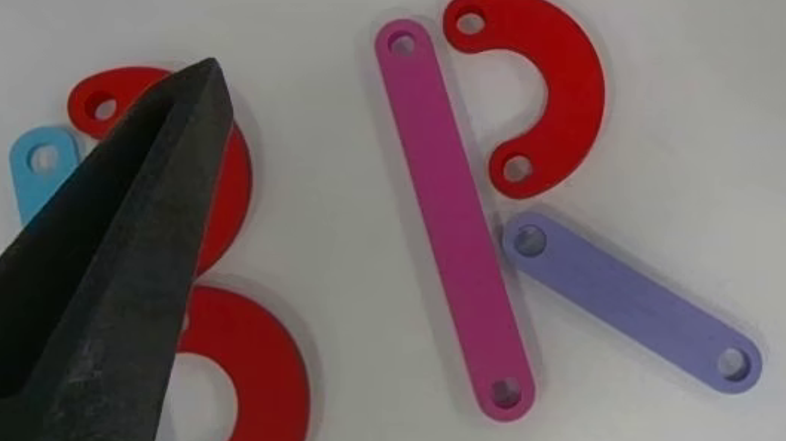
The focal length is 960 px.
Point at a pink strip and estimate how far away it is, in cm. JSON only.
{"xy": [406, 52], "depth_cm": 31.4}
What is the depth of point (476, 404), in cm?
28.8
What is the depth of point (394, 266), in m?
0.298
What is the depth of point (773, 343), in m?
0.293
